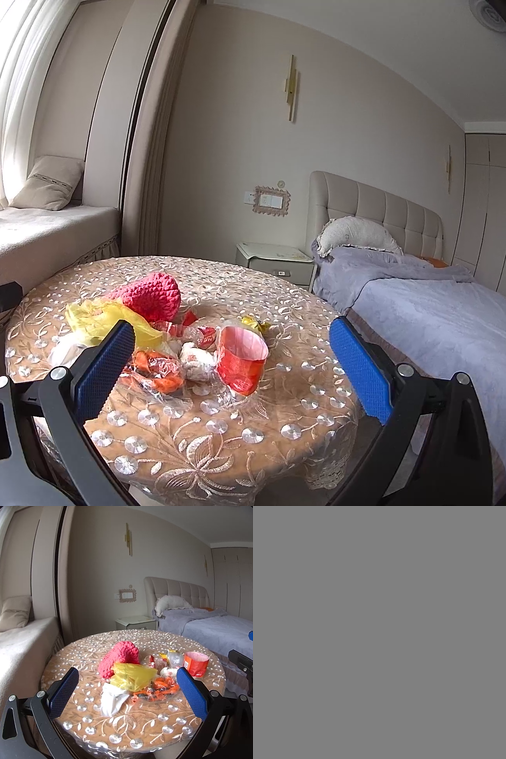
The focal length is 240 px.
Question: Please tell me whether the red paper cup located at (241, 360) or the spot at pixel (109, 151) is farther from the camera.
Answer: spot at pixel (109, 151)

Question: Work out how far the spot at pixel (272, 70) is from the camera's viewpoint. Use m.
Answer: 1.44

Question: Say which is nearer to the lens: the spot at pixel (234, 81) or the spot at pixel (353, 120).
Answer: spot at pixel (234, 81)

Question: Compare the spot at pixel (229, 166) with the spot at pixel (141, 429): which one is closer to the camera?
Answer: spot at pixel (141, 429)

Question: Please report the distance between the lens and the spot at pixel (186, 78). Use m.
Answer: 1.32

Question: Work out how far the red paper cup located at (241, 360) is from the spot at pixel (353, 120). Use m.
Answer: 2.10

